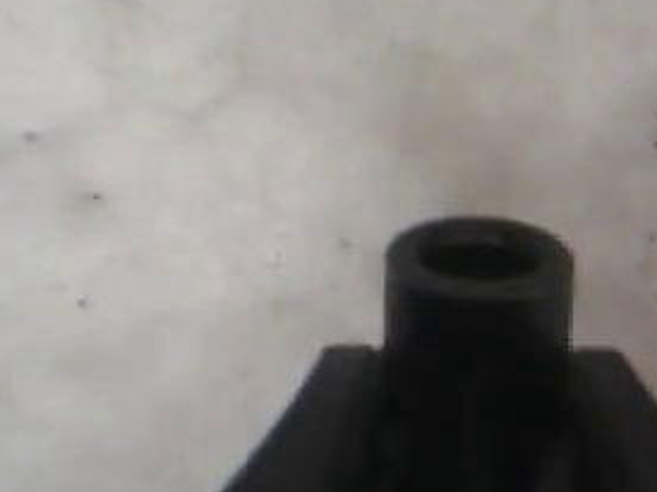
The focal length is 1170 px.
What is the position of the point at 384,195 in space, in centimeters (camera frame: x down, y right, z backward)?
(-0.7, 0.8, -16.3)

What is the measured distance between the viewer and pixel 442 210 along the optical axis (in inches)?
6.45

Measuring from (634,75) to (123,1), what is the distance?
0.225 ft

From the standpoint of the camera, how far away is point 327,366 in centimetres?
11.2

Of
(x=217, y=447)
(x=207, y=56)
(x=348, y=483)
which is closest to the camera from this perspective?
(x=348, y=483)

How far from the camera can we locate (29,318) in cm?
16.9

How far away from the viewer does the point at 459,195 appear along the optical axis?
0.535 feet

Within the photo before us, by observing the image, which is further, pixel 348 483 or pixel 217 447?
pixel 217 447

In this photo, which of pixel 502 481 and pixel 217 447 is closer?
pixel 502 481

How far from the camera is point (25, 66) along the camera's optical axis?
156 mm

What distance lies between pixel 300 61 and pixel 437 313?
6.0 cm

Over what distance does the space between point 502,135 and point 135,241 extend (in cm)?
5.2

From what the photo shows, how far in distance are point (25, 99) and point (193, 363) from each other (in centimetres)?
4.3

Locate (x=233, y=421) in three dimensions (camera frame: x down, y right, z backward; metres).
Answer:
(0.024, -0.013, -0.175)

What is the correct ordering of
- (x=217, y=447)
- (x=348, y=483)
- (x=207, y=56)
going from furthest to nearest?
(x=217, y=447)
(x=207, y=56)
(x=348, y=483)

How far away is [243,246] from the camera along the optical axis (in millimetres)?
165

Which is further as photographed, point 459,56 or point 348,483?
point 459,56

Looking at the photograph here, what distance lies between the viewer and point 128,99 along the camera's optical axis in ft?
0.518

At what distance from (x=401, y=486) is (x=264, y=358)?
61 millimetres

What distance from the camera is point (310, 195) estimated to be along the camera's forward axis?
16.3cm

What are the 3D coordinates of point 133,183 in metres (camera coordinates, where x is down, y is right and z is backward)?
(-0.009, -0.026, -0.162)

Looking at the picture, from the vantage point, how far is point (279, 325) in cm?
17.0

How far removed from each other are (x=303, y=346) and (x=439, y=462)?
63 millimetres
